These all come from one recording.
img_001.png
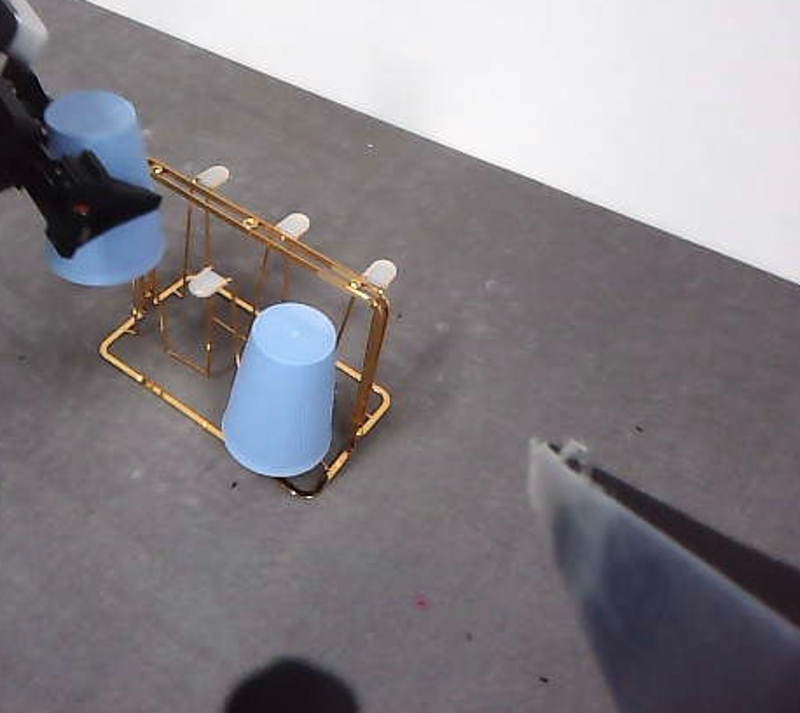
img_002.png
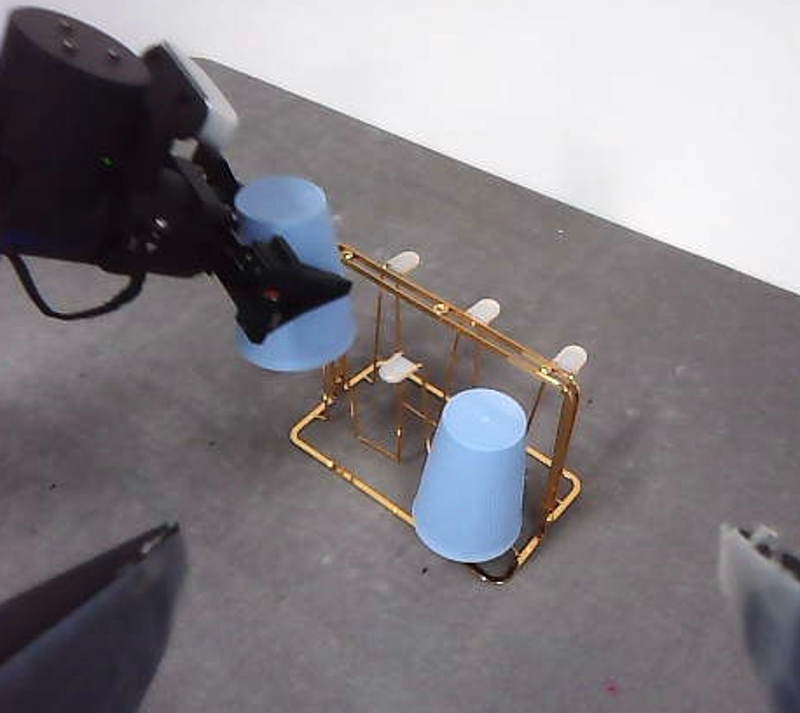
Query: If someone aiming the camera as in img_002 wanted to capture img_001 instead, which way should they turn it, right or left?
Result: right
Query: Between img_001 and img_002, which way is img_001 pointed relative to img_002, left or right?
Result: right
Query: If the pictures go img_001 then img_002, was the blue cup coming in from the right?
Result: no
